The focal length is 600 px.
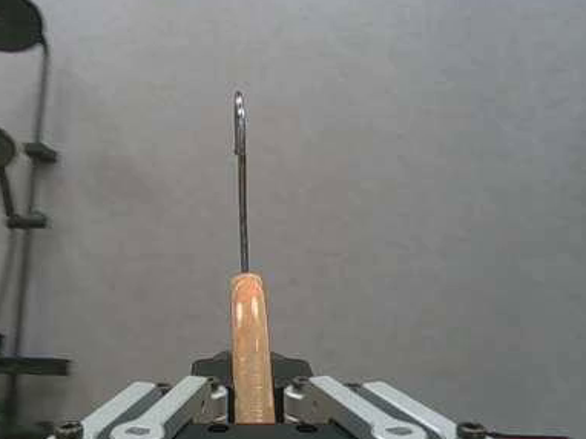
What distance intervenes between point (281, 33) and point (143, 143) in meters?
0.474

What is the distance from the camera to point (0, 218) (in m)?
1.531

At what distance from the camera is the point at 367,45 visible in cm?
160.6

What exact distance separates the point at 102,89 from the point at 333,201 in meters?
0.706

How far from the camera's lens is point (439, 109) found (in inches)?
61.27

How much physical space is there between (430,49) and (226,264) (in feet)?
2.490

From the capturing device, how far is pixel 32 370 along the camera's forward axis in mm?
1345

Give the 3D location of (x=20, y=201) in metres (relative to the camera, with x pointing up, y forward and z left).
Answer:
(0.049, 1.532, 0.730)

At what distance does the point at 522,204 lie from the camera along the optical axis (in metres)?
1.490

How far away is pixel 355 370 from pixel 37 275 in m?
0.835

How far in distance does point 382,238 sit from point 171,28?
2.675ft

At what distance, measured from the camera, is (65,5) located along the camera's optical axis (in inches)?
66.07

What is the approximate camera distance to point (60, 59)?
1.639 metres

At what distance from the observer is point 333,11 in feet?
5.361

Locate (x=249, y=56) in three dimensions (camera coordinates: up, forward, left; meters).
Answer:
(0.439, 1.613, 0.121)

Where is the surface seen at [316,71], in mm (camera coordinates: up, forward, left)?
(388, 1594, -57)

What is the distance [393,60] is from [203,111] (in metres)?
0.508

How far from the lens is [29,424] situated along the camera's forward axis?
1.385m
